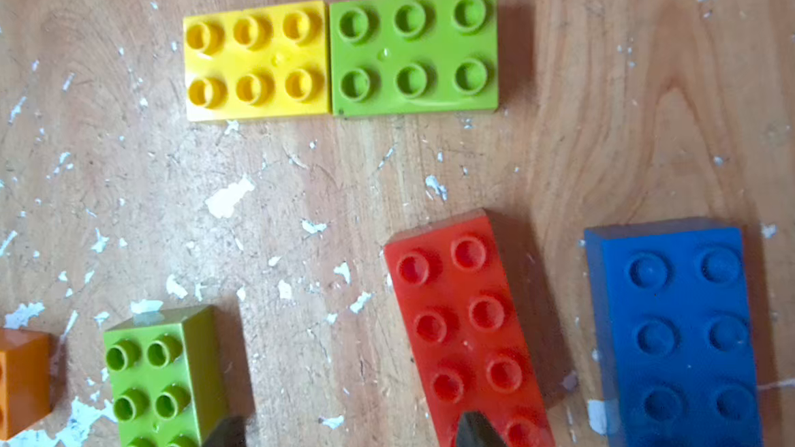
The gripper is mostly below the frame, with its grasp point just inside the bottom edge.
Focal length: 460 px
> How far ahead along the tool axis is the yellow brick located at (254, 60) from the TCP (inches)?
3 inches
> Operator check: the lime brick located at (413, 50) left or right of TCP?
Right
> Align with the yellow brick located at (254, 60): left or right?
Left
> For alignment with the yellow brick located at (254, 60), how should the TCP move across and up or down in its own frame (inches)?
Left 1 inch and up 2 inches
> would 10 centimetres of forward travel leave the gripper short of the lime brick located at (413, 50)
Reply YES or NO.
NO
